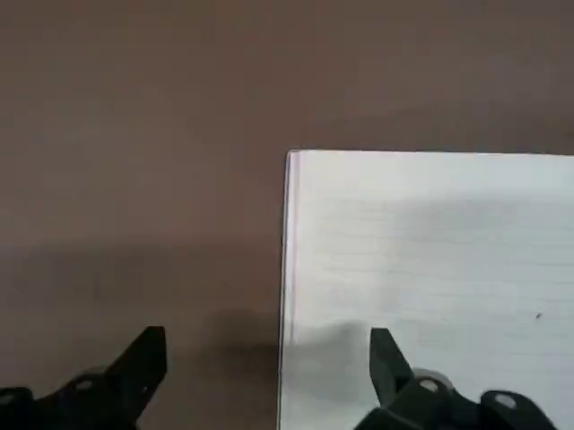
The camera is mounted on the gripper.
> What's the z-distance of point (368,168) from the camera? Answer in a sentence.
Measured from the camera, point (368,168) is 168 mm away.
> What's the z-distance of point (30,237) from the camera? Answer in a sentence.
Measured from the camera, point (30,237) is 179 mm away.
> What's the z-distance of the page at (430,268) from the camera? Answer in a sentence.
Measured from the camera, the page at (430,268) is 168 mm away.
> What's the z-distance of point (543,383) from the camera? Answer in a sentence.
Measured from the camera, point (543,383) is 167 mm away.
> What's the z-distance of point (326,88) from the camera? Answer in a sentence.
Measured from the camera, point (326,88) is 172 mm away.
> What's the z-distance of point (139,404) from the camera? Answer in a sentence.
Measured from the camera, point (139,404) is 116 mm away.
